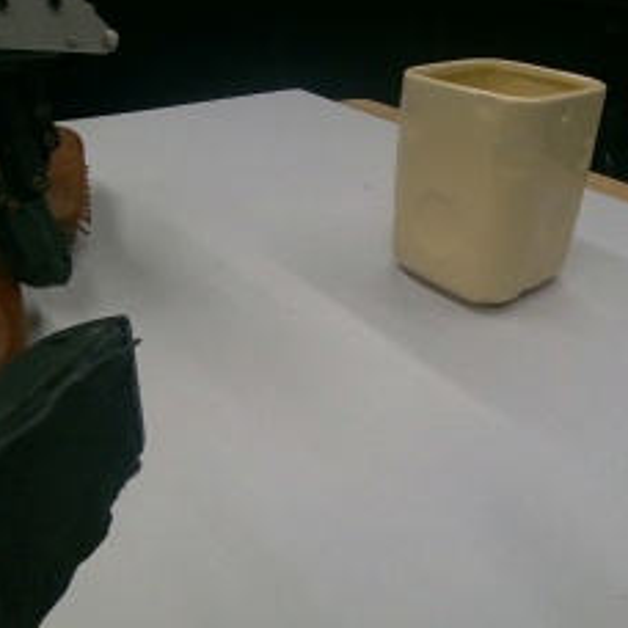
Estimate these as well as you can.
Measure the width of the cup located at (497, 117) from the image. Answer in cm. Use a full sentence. Side to side, the width of the cup located at (497, 117) is about 9.5 centimetres.
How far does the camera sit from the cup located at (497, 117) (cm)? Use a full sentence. The z-distance from the camera to the cup located at (497, 117) is 26.0 centimetres.
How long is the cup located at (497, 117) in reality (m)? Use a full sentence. At full length, the cup located at (497, 117) measures close to 0.135 metres.
